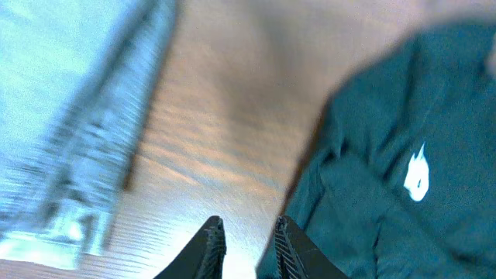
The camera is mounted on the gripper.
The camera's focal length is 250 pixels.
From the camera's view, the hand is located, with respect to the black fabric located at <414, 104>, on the left.
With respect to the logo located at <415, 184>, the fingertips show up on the left side of the frame.
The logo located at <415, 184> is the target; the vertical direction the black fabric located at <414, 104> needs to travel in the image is down.
